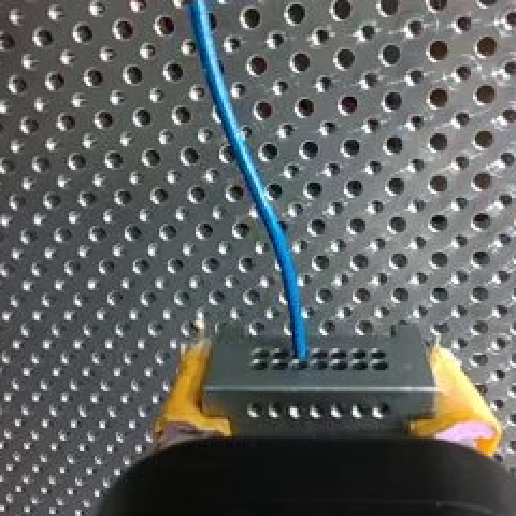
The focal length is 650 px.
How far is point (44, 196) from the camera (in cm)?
34.2
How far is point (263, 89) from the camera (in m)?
0.30
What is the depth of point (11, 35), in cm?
30.4
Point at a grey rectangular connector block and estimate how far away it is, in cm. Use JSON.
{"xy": [360, 390], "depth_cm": 11.3}
